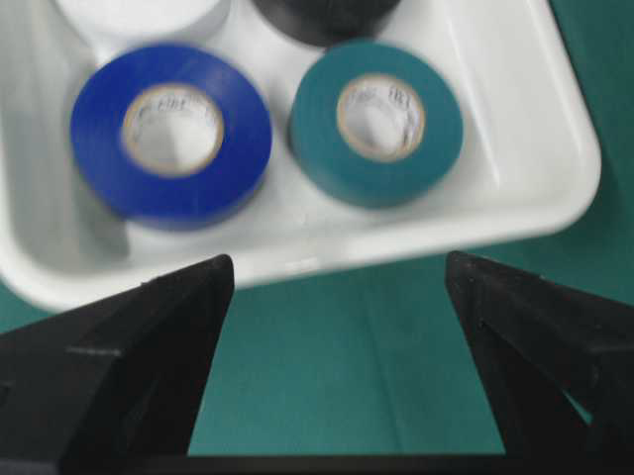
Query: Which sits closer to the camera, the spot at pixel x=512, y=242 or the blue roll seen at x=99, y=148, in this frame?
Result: The blue roll seen at x=99, y=148
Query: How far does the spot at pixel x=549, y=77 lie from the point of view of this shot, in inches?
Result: 10.3 inches
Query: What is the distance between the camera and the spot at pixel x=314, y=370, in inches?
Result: 9.9 inches
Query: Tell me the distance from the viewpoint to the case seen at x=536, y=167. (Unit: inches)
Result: 10.7 inches
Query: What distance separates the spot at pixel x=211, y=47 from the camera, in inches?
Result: 11.0 inches
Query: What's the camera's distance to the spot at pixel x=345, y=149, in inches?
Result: 10.1 inches
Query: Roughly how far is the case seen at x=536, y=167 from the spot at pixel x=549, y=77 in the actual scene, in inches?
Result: 1.4 inches
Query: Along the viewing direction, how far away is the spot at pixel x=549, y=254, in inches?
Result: 11.2 inches
